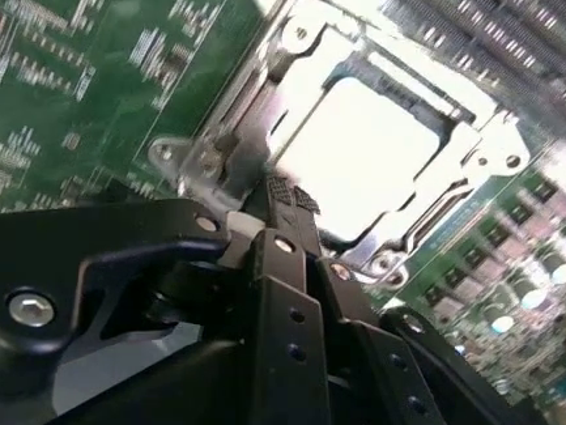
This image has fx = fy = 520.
Report the depth value at point x=501, y=3.
(A) 70 mm (B) 100 mm (C) 142 mm
(C)
Report the depth value at point x=267, y=271.
(A) 25 mm (B) 105 mm (C) 52 mm (D) 215 mm
(B)
Report the depth value at point x=445, y=292.
(A) 191 mm (B) 359 mm
(A)
Report the depth value at point x=556, y=255.
(A) 95 mm (B) 48 mm (C) 189 mm
(C)
Report the depth value at point x=183, y=212.
(A) 384 mm (B) 61 mm (C) 113 mm (D) 208 mm
(C)
Report the depth value at point x=199, y=103.
(A) 61 mm (B) 150 mm (C) 95 mm (D) 39 mm
(B)
